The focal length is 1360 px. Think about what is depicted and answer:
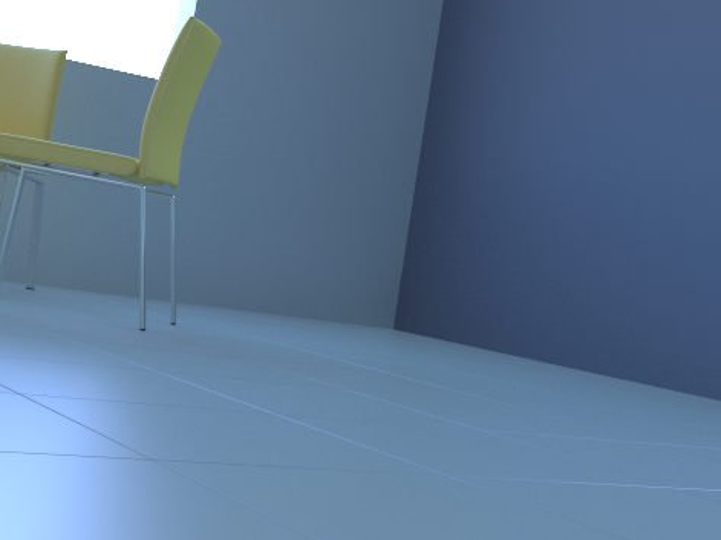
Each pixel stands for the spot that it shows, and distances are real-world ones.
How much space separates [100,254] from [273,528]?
337 cm

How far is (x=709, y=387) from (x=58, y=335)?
1918mm

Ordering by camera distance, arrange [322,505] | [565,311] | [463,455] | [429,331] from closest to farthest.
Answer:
1. [322,505]
2. [463,455]
3. [565,311]
4. [429,331]

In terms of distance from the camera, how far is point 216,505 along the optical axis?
3.69 feet

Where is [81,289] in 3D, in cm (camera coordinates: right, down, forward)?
(-88, 6, 432)

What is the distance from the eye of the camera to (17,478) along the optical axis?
3.65ft

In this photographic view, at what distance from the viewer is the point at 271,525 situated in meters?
1.08

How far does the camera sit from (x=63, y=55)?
3.89 meters

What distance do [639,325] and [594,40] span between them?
938 mm

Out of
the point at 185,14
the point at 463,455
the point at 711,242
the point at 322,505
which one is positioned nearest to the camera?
the point at 322,505

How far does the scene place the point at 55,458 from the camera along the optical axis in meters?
1.23

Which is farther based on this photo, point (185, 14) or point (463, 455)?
point (185, 14)

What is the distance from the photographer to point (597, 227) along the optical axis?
413cm

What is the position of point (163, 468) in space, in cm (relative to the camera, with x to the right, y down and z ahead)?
(-18, 18, 126)

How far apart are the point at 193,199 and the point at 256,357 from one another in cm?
185

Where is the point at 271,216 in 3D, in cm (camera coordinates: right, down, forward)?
(-30, -18, 466)

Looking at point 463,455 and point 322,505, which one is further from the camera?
point 463,455

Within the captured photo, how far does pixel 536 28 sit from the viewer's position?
4500mm

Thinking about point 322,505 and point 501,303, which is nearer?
point 322,505

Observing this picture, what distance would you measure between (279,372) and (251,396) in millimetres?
475

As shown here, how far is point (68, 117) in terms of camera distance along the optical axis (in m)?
4.24

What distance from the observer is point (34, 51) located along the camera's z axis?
12.8 ft

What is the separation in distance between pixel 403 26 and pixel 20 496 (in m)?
4.01
